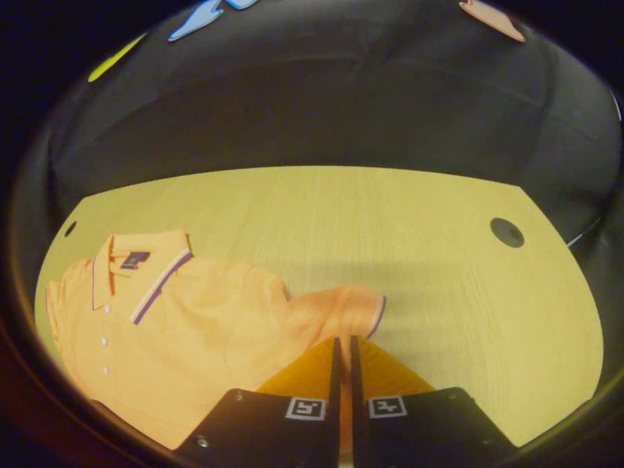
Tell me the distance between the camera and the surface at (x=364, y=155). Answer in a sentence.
The surface at (x=364, y=155) lies at roughly 315 millimeters from the camera.
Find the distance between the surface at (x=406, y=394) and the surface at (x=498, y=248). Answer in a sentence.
The straight-line distance between the surface at (x=406, y=394) and the surface at (x=498, y=248) is 209 millimeters.
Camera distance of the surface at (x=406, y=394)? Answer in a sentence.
The surface at (x=406, y=394) appears at a camera distance of 62 millimeters.
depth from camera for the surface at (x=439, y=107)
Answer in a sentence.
Looking through the camera, the surface at (x=439, y=107) is about 232 millimeters away.
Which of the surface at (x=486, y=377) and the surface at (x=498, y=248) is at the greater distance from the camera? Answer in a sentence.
From the camera's viewpoint, the farther of the surface at (x=486, y=377) and the surface at (x=498, y=248) is the surface at (x=498, y=248).
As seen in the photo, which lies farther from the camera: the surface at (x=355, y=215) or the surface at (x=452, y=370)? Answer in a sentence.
Comparing the surface at (x=452, y=370) and the surface at (x=355, y=215), the more distant object is the surface at (x=355, y=215).
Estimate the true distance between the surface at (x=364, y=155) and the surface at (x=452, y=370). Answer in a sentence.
The surface at (x=452, y=370) lies at a distance from the surface at (x=364, y=155) of about 328 millimeters.
